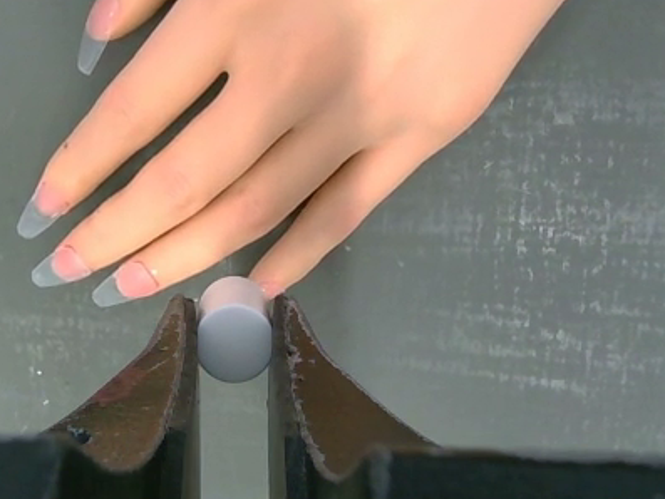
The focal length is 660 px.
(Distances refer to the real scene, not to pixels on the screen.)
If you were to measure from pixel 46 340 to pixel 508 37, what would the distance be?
0.152m

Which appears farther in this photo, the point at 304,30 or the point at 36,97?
the point at 36,97

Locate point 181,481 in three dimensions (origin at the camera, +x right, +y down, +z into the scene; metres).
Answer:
(-0.017, 0.026, 0.072)

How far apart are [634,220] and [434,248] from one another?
49 millimetres

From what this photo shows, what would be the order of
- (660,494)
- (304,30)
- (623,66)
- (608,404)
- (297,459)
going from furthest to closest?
(608,404) → (623,66) → (304,30) → (297,459) → (660,494)

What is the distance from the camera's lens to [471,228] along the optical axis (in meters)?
0.175

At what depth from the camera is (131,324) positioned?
188 mm

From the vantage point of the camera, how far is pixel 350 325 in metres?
0.183

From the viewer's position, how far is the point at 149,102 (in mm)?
151

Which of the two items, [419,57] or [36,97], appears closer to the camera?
[419,57]

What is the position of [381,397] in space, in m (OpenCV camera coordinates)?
(0.013, 0.041, 0.188)

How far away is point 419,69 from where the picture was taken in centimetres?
13.9

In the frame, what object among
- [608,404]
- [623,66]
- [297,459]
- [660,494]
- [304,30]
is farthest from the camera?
[608,404]

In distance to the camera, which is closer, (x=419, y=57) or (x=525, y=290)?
(x=419, y=57)

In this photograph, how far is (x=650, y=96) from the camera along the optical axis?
0.165 meters

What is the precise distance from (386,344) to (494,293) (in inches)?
1.25

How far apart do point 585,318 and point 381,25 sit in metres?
0.095

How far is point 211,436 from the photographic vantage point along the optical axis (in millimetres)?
195

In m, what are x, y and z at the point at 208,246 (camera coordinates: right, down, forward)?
(-0.032, -0.001, 0.167)

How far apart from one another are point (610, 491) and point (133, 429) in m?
0.058

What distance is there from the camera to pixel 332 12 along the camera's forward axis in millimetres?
133

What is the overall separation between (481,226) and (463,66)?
48 millimetres

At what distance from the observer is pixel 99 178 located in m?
0.168
